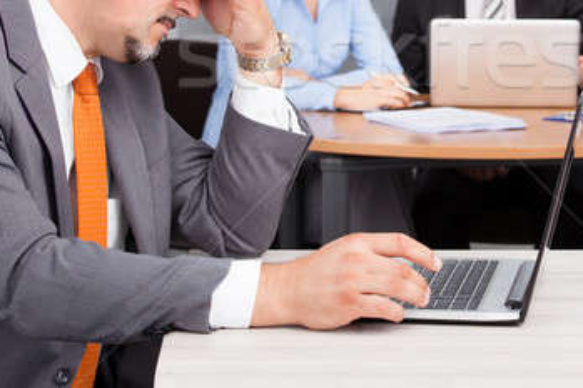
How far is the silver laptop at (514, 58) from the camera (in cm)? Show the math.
Endpoints: (429, 62), (578, 63)
Physical size ≈ 38.6 cm
Apparent size = √((578 - 429)² + (63 - 62)²) = 149 px
Focal length ≈ 1050 px
Distance from the camera = focal length × physical size / apparent size = 1050 × 38.6 / 149 = 272.0 cm
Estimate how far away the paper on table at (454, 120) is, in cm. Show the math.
Endpoints: (368, 120), (523, 120)
Physical size ≈ 36.7 cm
Apparent size = 523 - 368 = 155 px
Distance from the camera = focal length × physical size / apparent size = 1050 × 36.7 / 155 = 248.6 cm
